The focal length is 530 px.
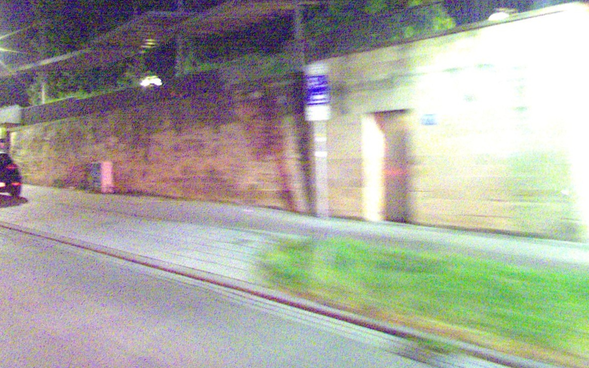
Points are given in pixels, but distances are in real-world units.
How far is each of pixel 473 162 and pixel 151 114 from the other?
36.1ft

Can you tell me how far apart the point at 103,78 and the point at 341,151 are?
117ft

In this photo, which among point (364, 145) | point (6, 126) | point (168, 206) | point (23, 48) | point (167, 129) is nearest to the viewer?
point (364, 145)

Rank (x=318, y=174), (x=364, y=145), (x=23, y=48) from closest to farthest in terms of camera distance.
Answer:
1. (x=364, y=145)
2. (x=318, y=174)
3. (x=23, y=48)

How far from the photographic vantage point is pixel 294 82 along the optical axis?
484 inches

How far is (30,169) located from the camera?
23.0 m

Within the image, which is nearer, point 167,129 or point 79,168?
point 167,129

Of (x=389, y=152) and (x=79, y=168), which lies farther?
(x=79, y=168)

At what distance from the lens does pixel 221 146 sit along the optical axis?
14.2 m

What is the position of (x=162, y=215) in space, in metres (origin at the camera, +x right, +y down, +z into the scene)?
(-2.84, 0.65, 12.08)

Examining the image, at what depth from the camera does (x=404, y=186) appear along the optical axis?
10.4 metres

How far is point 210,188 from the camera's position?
47.3 ft

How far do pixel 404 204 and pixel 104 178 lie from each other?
36.8 ft

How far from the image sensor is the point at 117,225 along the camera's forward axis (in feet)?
35.5

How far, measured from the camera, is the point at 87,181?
19.4 metres

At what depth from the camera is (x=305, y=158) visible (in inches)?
471

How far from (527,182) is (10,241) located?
874 centimetres

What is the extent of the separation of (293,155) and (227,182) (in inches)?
96.4

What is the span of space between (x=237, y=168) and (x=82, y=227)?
4.07 m

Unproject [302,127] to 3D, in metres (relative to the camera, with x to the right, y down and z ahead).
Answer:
(0.20, -1.25, 11.96)

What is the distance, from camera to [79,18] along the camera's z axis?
42.5 meters

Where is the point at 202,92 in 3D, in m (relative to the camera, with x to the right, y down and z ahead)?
(-2.83, -2.78, 16.66)

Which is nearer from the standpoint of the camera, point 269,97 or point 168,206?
point 269,97
